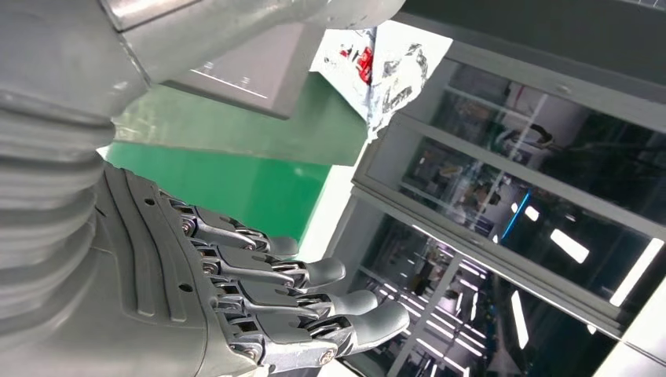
pixel (571, 307) distance from lens	203 cm
viewer distance to pixel (583, 314)	200 cm
more distant of pixel (478, 255) / pixel (646, 18)	pixel (478, 255)
which nearer pixel (527, 18) vs pixel (375, 189)	pixel (527, 18)
3D distance between pixel (583, 314) and pixel (527, 18)	237 cm
pixel (630, 55) distance from lens	24 cm
